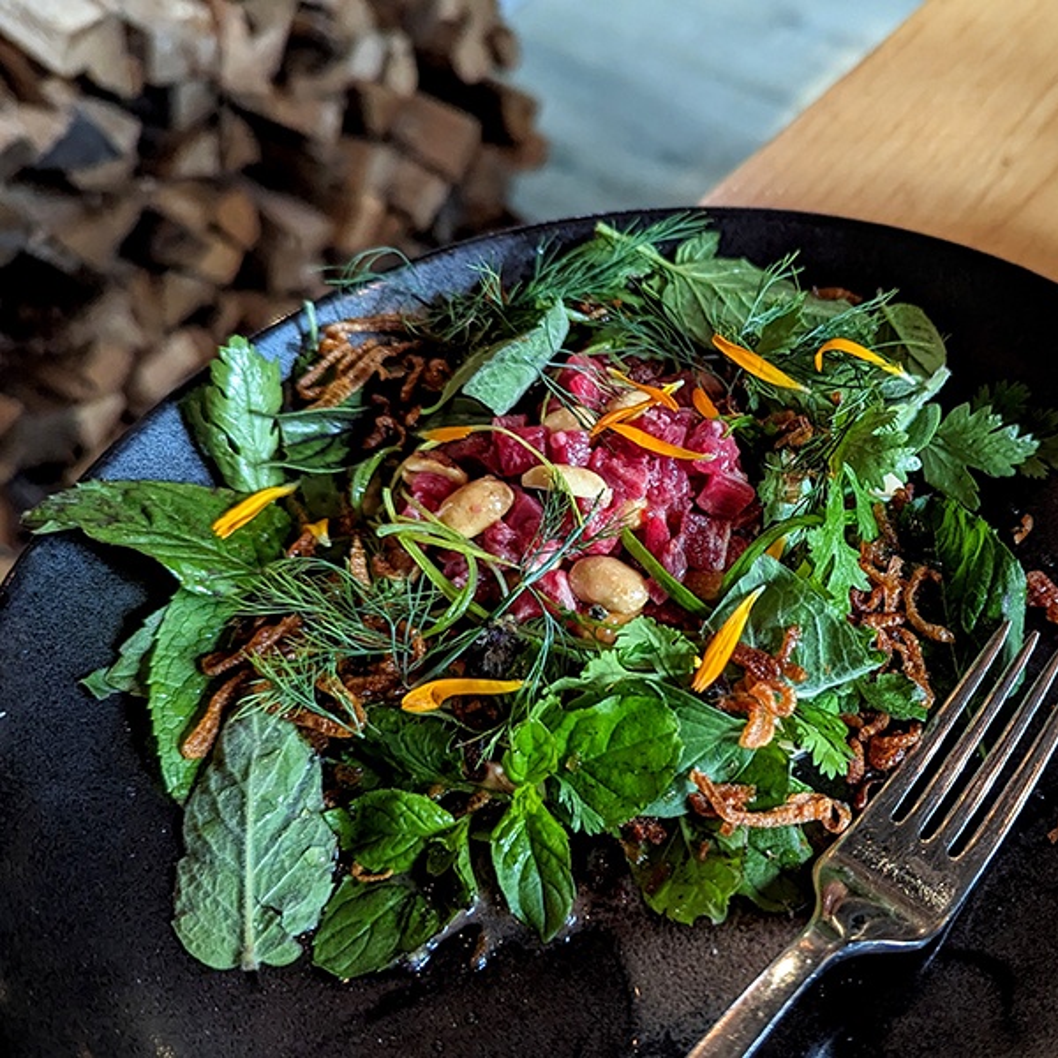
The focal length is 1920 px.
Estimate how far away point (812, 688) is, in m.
0.354
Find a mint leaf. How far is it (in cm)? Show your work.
Pixel: (254, 849)
Edge pixels: (238, 967), (270, 715)
Size in the image = √((270 − 238)² + (967 − 715)²) = 254 px
Actual size ≈ 4.5 cm
Depth = focal length × actual size / size in the image = 1920 × 4.5 / 254 = 34.0 cm
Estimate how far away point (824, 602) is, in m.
0.359
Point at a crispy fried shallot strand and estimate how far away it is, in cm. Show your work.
Pixel: (771, 817)
Edge pixels: (690, 797), (850, 819)
Size in the image = √((850 − 690)² + (819 − 797)²) = 162 px
Actual size ≈ 2.9 cm
Depth = focal length × actual size / size in the image = 1920 × 2.9 / 162 = 34.4 cm
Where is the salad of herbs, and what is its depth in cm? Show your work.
Pixel: (558, 596)
Edge pixels: (156, 745), (1051, 413)
Size in the image = √((1051 − 156)² + (745 − 413)²) = 955 px
Actual size ≈ 18.2 cm
Depth = focal length × actual size / size in the image = 1920 × 18.2 / 955 = 36.6 cm
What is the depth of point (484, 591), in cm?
37.1
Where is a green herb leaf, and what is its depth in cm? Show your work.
Pixel: (168, 528)
Edge pixels: (41, 503), (277, 552)
Size in the image = √((277 − 41)² + (552 − 503)²) = 241 px
Actual size ≈ 4.6 cm
Depth = focal length × actual size / size in the image = 1920 × 4.6 / 241 = 36.6 cm
